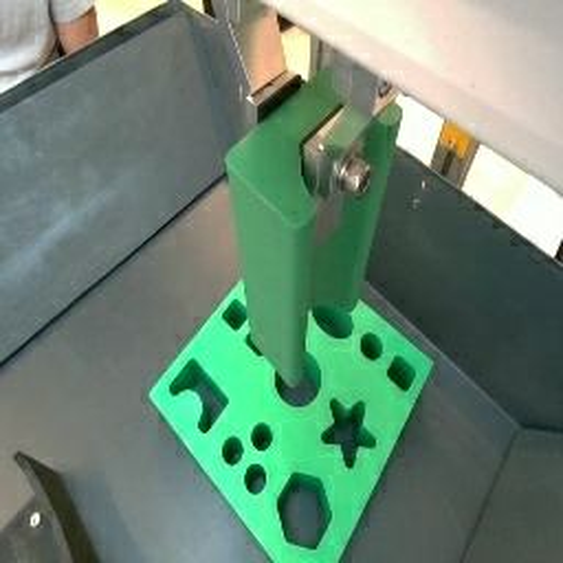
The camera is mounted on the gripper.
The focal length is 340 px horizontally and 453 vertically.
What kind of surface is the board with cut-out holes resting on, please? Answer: A flat, dark grey surface with raised sides
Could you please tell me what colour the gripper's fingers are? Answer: Green
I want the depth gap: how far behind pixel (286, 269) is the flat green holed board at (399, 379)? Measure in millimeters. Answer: 292
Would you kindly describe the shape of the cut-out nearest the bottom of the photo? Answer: It is a hexagon, slightly elongated in this view.
